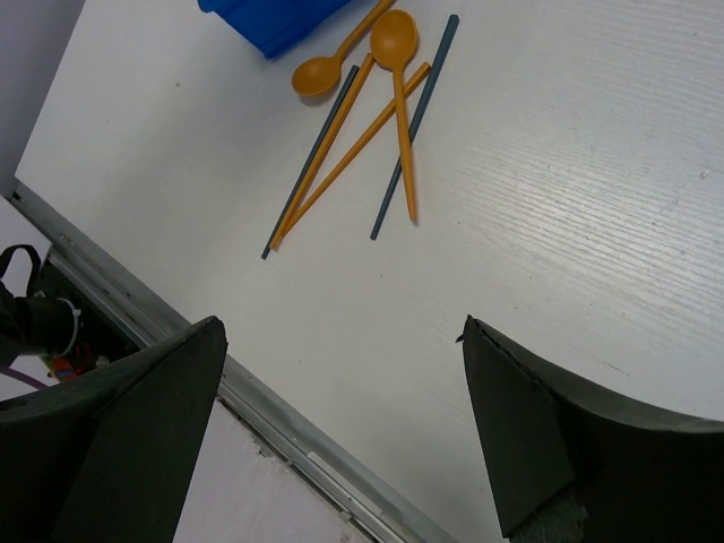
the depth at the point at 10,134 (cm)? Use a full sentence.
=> The distance from the camera to the point at 10,134 is 62.4cm.
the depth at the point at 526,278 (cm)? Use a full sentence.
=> The distance from the camera to the point at 526,278 is 30.3cm.
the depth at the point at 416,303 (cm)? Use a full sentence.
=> The distance from the camera to the point at 416,303 is 33.6cm.
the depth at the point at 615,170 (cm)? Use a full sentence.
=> The distance from the camera to the point at 615,170 is 28.6cm.
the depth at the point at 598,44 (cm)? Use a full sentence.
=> The distance from the camera to the point at 598,44 is 30.0cm.
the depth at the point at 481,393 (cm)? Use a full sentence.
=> The distance from the camera to the point at 481,393 is 12.7cm.
